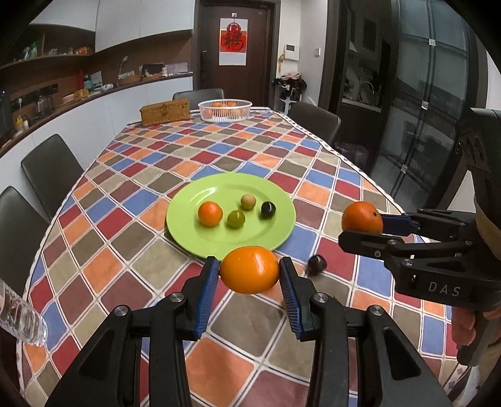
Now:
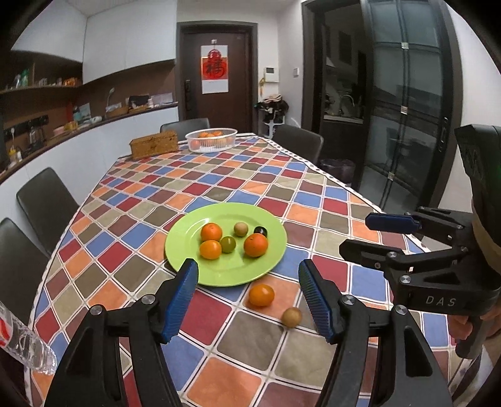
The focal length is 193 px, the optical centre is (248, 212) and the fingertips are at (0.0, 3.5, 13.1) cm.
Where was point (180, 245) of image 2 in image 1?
[182, 214]
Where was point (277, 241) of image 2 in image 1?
[285, 218]
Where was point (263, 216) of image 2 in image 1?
[273, 191]
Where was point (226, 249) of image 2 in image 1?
[231, 221]
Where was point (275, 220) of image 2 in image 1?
[285, 196]
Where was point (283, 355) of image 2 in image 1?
[280, 342]
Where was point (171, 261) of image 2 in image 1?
[171, 230]
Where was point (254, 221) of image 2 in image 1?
[263, 195]
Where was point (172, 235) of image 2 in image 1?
[175, 203]
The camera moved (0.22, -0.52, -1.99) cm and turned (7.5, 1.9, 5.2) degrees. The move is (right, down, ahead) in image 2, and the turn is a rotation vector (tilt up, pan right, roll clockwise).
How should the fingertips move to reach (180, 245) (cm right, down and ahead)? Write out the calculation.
In image 1: (182, 214)
Lens distortion: small
Without the rotation = (182, 214) rotated by (-7.5, -1.9, -5.2) degrees = (176, 246)
Disparity in x = 176 - 180 = -4 px, too small to triangulate
Estimated depth ~ 33.1 cm
Right of the camera ~ -12.3 cm
Down from the camera ~ 5.9 cm
From the fingertips = (right, down, depth) - fingertips = (-12.3, 5.9, 33.1) - (0.0, 3.5, 13.1) = (-12.3, 2.4, 20.0) cm
If I closed now, would that point be between the fingertips? no
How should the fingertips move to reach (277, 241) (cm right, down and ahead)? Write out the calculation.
In image 1: (285, 218)
Lens distortion: small
Without the rotation = (285, 218) rotated by (-7.5, -1.9, -5.2) degrees = (280, 240)
Disparity in x = 280 - 277 = 3 px, too small to triangulate
Estimated depth ~ 33.6 cm
Right of the camera ~ 5.2 cm
Down from the camera ~ 5.0 cm
From the fingertips = (right, down, depth) - fingertips = (5.2, 5.0, 33.6) - (0.0, 3.5, 13.1) = (5.2, 1.5, 20.5) cm
If I closed now, would that point be between the fingertips? no
